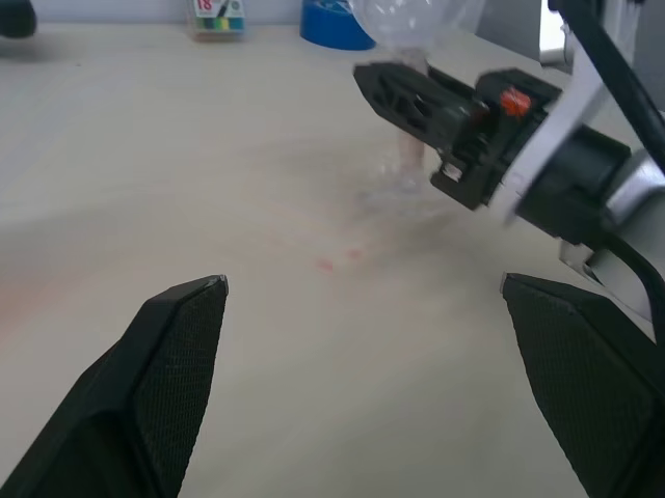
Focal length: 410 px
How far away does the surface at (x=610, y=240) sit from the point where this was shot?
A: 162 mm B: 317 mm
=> A
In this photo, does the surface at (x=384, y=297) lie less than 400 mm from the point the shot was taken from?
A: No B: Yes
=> B
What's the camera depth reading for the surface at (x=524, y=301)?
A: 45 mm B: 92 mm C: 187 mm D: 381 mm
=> B
